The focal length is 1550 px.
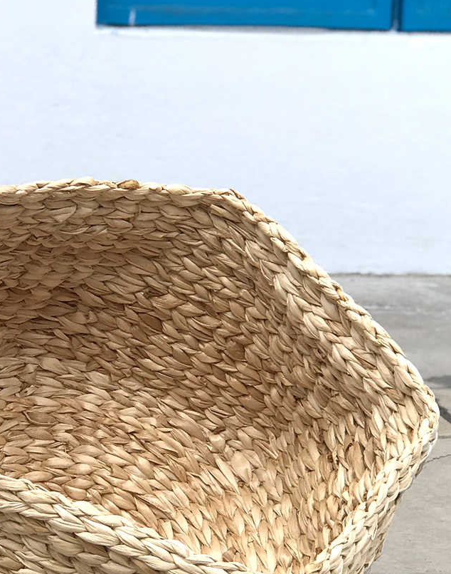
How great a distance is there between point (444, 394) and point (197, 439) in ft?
4.83

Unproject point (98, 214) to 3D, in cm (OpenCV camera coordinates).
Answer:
(-24, -13, 286)

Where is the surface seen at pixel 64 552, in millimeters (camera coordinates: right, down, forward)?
(-205, 337, 1955)

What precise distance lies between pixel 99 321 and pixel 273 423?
0.44 meters

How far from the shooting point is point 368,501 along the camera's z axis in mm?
2186

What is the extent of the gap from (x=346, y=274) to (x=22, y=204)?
324 centimetres

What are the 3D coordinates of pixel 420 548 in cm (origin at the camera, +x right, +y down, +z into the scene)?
(38, 51, 306)

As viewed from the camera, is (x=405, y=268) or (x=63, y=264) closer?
(x=63, y=264)

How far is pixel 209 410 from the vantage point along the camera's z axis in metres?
2.96

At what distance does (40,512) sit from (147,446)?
1073 millimetres

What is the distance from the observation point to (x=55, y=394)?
3.04m

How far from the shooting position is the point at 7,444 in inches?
117

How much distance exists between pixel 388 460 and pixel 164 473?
698mm

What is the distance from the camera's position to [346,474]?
8.38 feet

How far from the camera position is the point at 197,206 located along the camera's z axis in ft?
9.28

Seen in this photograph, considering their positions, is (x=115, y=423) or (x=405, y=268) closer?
(x=115, y=423)

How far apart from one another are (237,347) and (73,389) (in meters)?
0.38

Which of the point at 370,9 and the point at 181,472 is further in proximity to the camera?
the point at 370,9

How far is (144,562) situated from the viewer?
6.31ft

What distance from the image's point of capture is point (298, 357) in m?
2.70

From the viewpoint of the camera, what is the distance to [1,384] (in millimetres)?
3006
